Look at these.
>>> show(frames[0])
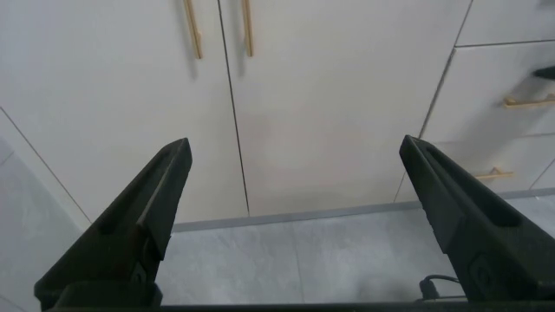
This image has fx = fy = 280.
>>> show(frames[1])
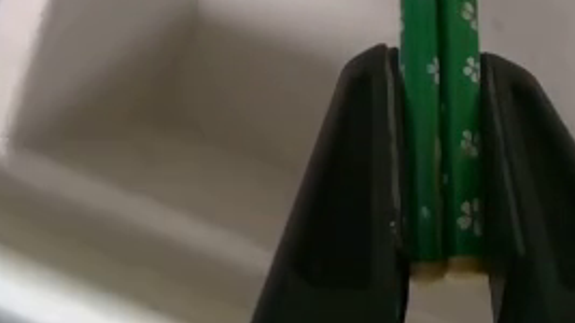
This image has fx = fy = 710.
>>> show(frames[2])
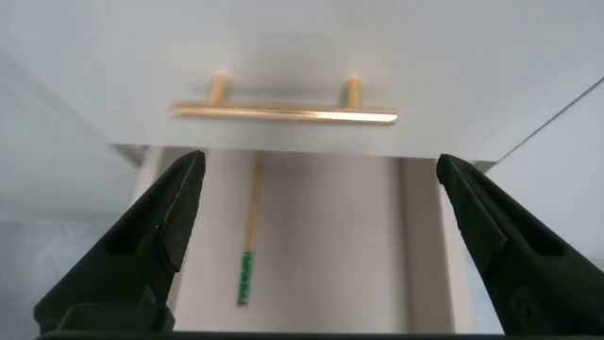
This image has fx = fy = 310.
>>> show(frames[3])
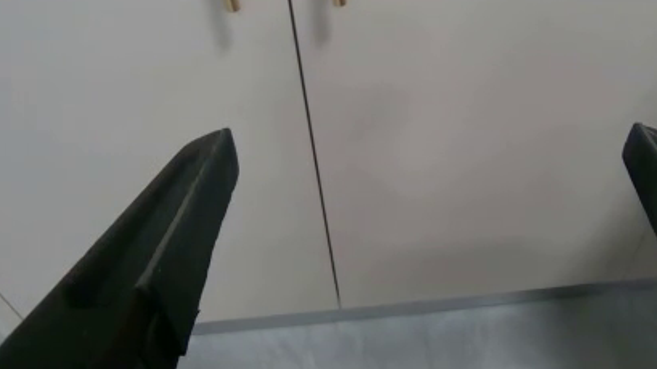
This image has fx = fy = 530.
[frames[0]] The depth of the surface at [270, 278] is 75.6 centimeters.
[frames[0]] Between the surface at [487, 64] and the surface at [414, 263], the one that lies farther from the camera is the surface at [414, 263].
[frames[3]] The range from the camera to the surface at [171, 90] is 46.1 centimeters.
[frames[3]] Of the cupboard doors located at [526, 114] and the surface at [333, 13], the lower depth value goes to the surface at [333, 13].
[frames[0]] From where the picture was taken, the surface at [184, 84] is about 47.7 centimeters away.
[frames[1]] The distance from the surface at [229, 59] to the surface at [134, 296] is 18.9 centimeters.
